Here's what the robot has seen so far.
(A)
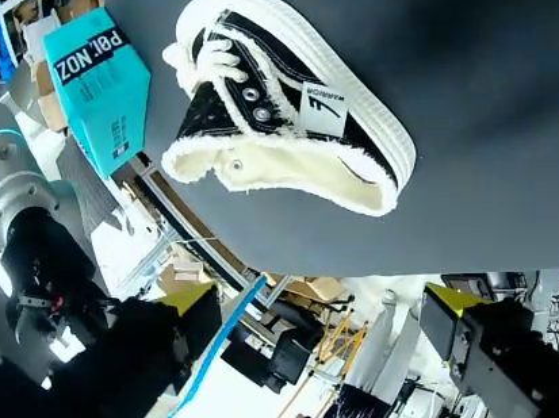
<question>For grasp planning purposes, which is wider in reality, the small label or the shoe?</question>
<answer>shoe</answer>
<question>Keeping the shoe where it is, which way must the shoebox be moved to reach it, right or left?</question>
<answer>right</answer>
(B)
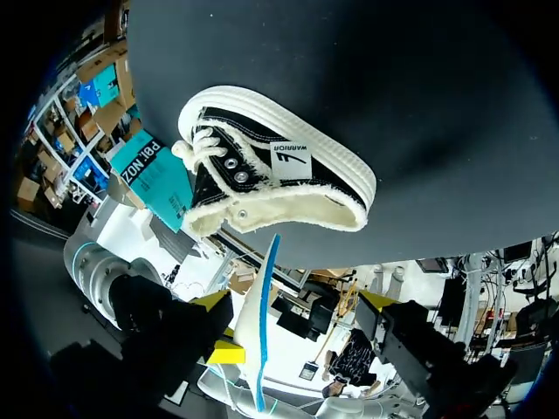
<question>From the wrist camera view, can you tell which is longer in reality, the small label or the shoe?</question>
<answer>shoe</answer>
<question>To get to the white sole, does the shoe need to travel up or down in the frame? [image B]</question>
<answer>up</answer>
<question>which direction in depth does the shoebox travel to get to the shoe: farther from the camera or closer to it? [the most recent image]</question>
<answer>closer</answer>
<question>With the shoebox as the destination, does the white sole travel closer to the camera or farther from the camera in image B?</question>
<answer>farther</answer>
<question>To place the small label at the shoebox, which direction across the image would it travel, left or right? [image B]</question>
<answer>left</answer>
